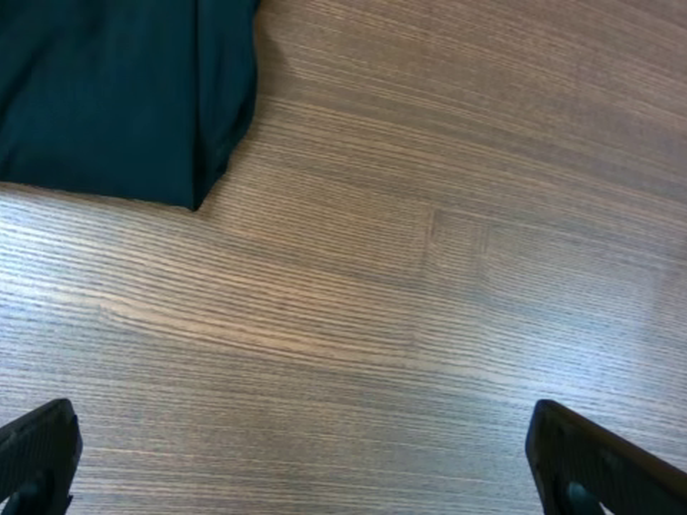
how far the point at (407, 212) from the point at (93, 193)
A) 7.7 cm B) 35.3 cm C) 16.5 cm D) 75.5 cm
C

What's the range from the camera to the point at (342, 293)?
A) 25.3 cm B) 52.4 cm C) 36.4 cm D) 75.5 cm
A

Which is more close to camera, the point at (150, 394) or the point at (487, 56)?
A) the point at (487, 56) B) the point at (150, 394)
B

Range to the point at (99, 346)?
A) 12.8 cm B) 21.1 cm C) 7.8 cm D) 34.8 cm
B

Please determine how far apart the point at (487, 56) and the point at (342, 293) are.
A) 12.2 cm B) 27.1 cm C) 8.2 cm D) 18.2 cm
D

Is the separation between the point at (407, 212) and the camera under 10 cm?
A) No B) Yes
A

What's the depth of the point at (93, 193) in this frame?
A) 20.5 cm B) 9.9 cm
A

